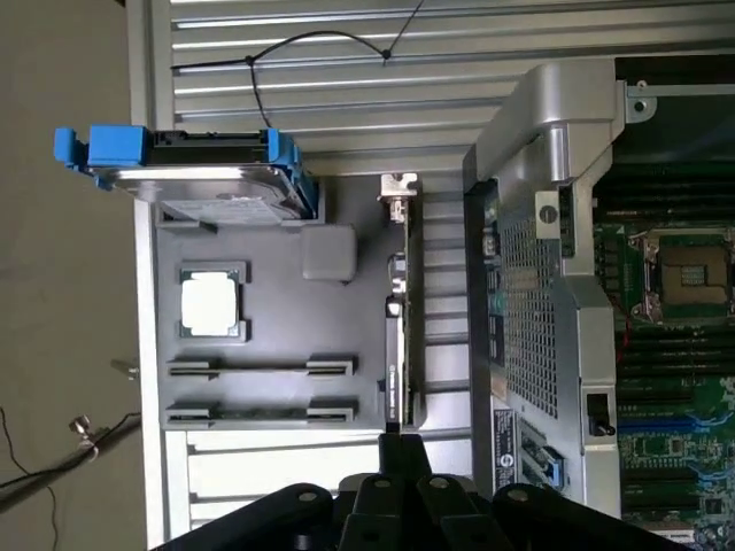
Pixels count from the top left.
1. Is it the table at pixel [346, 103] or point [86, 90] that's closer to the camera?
The table at pixel [346, 103].
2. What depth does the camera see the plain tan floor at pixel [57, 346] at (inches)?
48.0 inches, roughly.
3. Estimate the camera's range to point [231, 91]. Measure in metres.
Roughly 0.384 metres.
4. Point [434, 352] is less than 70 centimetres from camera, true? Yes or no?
yes
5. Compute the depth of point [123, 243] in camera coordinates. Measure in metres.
Roughly 1.228 metres from the viewpoint.
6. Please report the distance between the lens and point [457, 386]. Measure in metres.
Close to 0.376 metres.
